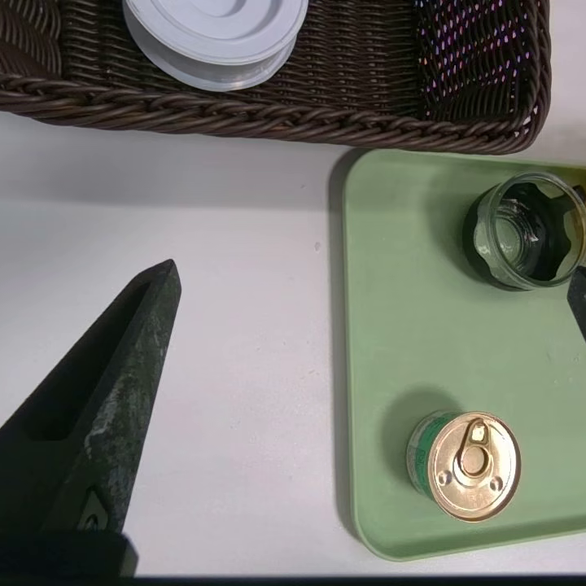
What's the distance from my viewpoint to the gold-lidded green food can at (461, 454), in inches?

Maybe 12.5 inches.

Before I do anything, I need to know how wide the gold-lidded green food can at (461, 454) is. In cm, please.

I'd put it at 7.0 centimeters.

